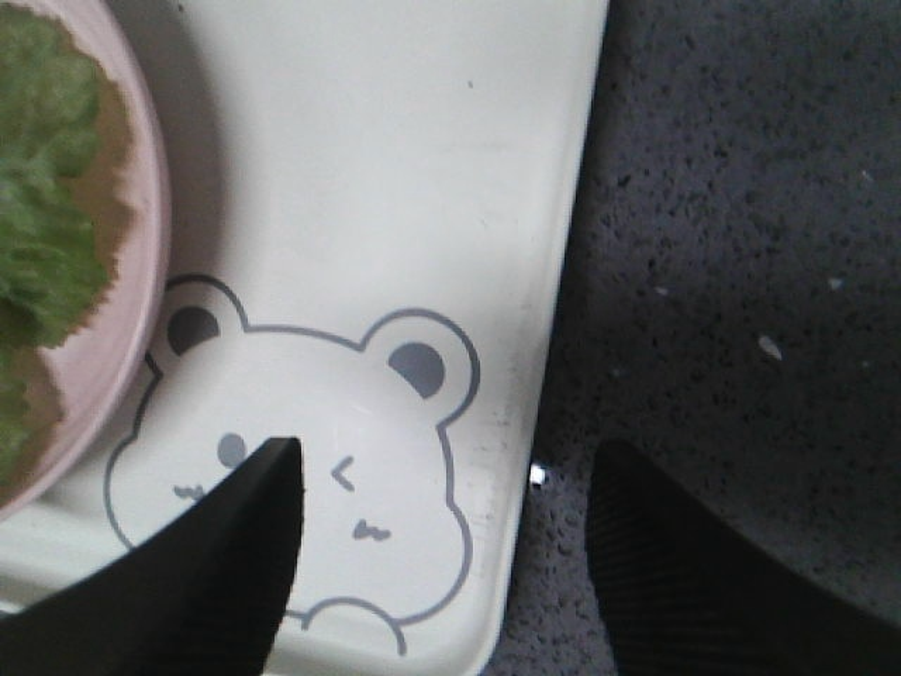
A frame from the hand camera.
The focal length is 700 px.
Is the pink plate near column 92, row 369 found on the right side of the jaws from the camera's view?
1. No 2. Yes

1.

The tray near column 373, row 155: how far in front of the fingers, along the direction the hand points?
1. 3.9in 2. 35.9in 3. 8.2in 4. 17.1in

1.

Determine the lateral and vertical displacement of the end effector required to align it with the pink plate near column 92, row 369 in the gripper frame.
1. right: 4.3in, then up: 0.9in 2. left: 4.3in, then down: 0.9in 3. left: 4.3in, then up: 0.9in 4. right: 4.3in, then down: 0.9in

2.

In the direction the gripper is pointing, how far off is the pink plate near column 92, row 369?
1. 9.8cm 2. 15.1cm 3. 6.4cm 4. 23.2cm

1.

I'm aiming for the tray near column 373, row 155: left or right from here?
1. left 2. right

1.

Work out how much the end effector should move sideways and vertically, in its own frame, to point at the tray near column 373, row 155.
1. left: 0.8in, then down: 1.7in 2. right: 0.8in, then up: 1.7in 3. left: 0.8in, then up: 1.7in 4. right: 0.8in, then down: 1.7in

3.

